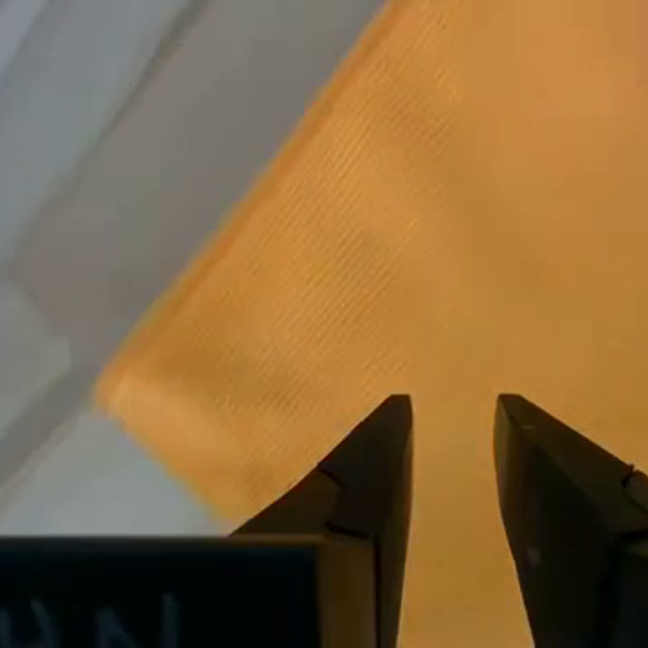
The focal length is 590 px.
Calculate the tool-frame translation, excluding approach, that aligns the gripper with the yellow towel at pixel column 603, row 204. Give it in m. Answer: right by 0.042 metres, then up by 0.035 metres
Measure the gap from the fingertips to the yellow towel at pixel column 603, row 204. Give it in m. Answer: 0.075 metres
